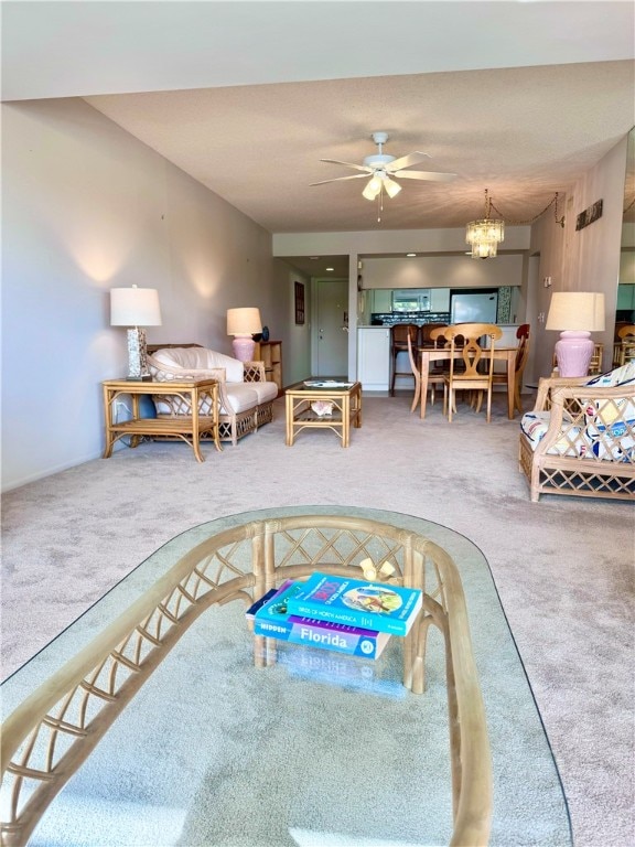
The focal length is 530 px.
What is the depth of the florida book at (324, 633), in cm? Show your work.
Edges: (246, 610), (389, 640)
Real size: about 30.9 cm
Apparent size = sqrt((389 - 246)^2 + (640 - 610)^2) = 146 px
Distance = focal length * real size / apparent size = 530 * 30.9 / 146 = 112.2 cm
